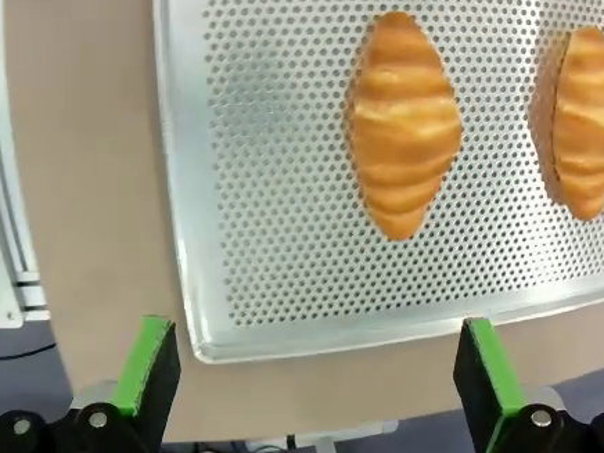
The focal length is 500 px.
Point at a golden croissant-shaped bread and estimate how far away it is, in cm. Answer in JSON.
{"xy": [405, 112], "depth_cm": 28.8}
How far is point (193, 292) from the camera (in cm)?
34.4
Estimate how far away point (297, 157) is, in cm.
33.2
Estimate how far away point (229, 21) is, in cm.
30.1
